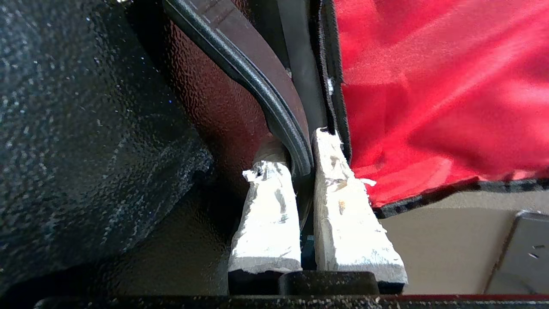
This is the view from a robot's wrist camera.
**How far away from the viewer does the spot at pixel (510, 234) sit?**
11.6 inches

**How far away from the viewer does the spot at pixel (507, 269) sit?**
12.5 inches

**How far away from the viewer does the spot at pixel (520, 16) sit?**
6.8 inches

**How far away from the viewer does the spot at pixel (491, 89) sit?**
7.9 inches

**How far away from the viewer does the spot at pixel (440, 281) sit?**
14.0 inches

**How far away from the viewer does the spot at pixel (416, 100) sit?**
8.3 inches

